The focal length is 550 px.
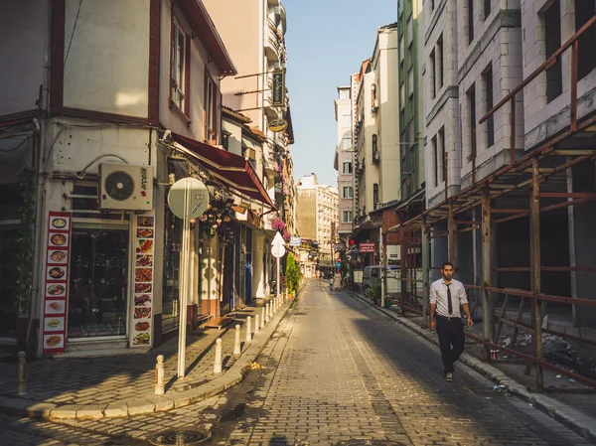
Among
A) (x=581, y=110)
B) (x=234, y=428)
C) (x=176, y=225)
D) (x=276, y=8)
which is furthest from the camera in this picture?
(x=276, y=8)

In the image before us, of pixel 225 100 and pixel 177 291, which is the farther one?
pixel 225 100

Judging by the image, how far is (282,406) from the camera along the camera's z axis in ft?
23.7

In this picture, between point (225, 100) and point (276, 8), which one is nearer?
point (225, 100)

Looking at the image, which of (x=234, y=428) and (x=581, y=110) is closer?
(x=234, y=428)

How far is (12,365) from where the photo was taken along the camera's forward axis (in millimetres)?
9672

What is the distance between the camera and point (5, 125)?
1105 centimetres

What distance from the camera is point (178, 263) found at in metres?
14.1

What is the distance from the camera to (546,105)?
1167 centimetres

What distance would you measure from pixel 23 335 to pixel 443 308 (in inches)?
310

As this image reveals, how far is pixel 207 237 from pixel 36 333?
7124 mm

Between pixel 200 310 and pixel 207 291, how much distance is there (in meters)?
0.88

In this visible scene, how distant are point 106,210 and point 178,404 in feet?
16.7

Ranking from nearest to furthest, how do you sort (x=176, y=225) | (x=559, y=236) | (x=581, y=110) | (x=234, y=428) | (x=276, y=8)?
(x=234, y=428)
(x=581, y=110)
(x=176, y=225)
(x=559, y=236)
(x=276, y=8)

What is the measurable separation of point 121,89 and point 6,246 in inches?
161

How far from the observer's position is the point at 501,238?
19156mm

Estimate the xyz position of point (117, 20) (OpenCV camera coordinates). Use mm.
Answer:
(-3744, -4208, 11391)

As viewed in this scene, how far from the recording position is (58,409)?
6707 mm

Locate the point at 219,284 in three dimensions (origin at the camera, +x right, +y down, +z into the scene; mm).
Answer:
(-2655, 2070, 18438)

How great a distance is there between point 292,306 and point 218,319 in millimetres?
11050

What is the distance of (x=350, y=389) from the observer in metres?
8.21

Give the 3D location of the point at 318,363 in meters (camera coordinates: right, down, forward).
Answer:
(0.40, 2.74, 10.73)

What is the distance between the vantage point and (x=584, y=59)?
1088 centimetres
